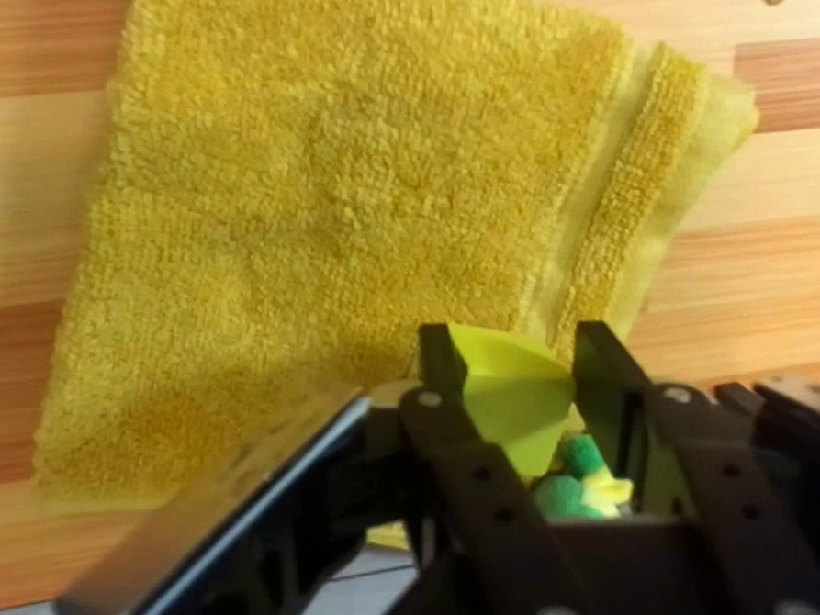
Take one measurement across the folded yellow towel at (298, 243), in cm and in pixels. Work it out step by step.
Actual span: about 16.8 cm
Endpoints: (94, 201), (637, 315)
Apparent span = sqrt((637 - 94)^2 + (315 - 201)^2) = 555 px
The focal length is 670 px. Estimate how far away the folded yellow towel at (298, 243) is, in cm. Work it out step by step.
Depth = focal length * actual span / apparent span = 670 * 16.8 / 555 = 20.3 cm
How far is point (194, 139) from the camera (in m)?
0.18
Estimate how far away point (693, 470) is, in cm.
9.8
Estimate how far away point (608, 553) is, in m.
0.09
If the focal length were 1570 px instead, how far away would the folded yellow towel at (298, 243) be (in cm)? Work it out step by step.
Depth = focal length * actual span / apparent span = 1570 * 16.8 / 555 = 47.5 cm
